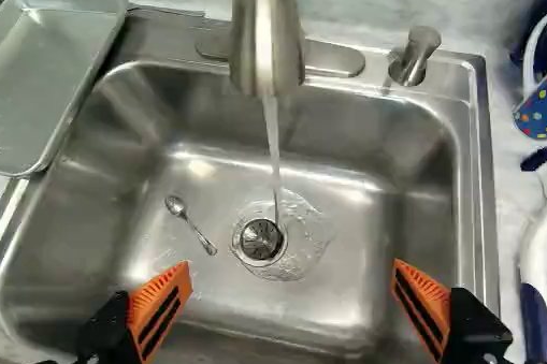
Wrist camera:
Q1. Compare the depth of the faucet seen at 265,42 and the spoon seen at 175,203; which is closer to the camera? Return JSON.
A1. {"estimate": "faucet"}

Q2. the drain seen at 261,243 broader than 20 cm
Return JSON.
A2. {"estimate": false}

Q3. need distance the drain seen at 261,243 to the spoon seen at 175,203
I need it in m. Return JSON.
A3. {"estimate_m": 0.198}

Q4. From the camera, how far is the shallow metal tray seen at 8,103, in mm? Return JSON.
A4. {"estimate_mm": 373}

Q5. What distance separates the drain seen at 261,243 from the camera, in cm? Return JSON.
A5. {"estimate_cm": 53.3}

